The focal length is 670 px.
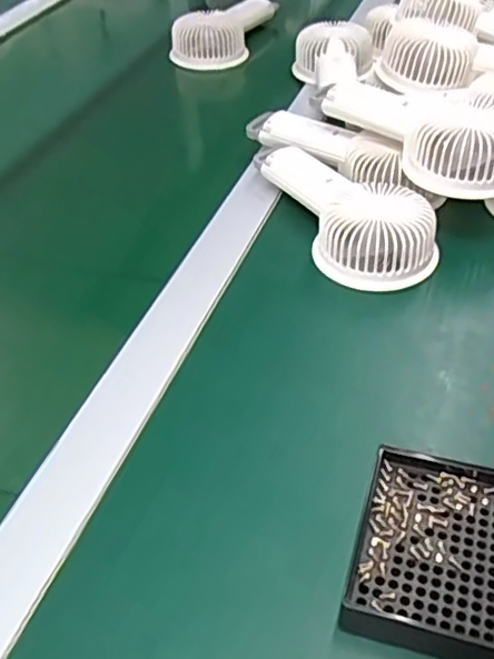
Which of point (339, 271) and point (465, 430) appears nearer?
point (465, 430)

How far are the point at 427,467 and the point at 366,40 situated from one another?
0.524 metres

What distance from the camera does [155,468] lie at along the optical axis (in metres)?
0.364

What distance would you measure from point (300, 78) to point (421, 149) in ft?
0.913

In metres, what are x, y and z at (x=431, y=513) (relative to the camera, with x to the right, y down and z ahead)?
(0.089, 0.089, 0.319)

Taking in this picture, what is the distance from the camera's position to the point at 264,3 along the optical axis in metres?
0.804

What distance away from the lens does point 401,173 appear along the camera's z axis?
1.623 ft

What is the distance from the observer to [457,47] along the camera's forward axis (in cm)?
58.3

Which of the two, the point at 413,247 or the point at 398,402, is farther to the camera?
the point at 413,247

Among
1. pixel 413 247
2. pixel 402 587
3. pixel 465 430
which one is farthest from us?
pixel 413 247

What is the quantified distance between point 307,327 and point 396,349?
59mm

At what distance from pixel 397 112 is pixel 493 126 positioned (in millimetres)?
73

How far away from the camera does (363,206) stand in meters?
0.466

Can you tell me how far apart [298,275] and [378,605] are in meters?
0.244

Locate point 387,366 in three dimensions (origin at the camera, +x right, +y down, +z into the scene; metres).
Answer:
(0.087, 0.023, 0.409)

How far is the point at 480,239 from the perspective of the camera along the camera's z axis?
502mm

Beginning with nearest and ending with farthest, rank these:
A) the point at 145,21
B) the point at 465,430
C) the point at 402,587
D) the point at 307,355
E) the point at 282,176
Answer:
the point at 402,587 < the point at 465,430 < the point at 307,355 < the point at 282,176 < the point at 145,21

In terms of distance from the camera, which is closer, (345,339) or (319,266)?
(345,339)

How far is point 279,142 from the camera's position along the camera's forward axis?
57.8 centimetres

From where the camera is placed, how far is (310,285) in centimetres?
46.4

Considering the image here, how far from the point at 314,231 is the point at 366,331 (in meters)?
0.105

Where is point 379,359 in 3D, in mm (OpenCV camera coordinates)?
(83, 19, 413)

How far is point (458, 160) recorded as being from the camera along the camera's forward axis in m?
0.462
